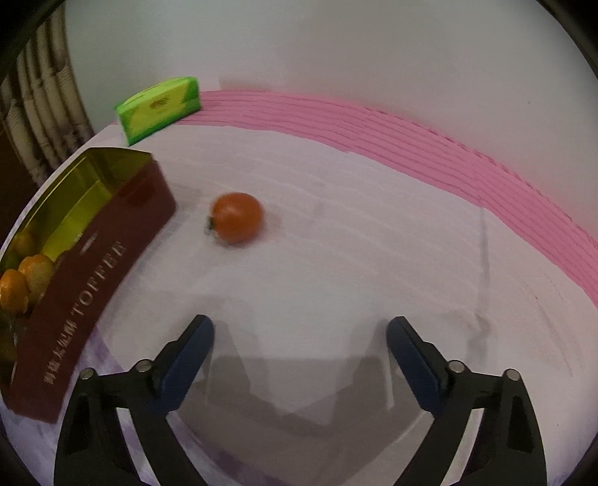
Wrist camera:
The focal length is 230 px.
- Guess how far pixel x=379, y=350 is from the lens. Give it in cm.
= 10.6
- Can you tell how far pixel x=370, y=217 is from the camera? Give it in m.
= 0.157
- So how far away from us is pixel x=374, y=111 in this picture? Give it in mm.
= 272
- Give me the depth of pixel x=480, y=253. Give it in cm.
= 14.0
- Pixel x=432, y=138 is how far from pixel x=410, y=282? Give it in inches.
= 8.9
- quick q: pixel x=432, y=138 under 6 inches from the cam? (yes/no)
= no
